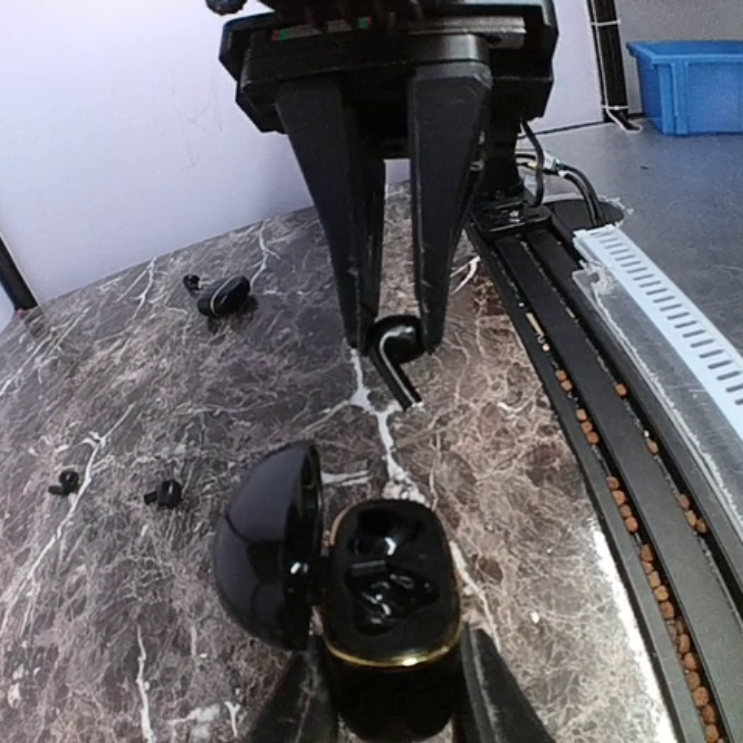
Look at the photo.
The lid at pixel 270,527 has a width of 2 centimetres.
